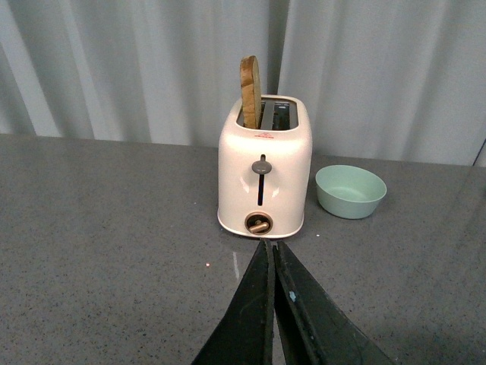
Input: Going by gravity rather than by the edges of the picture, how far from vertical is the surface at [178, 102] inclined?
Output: 7 deg
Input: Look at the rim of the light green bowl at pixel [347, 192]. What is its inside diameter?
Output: 4.8 inches
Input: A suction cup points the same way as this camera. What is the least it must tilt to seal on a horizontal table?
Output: 60 deg
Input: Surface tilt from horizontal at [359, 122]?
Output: 83 deg
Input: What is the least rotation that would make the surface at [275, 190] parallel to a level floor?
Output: 90 deg
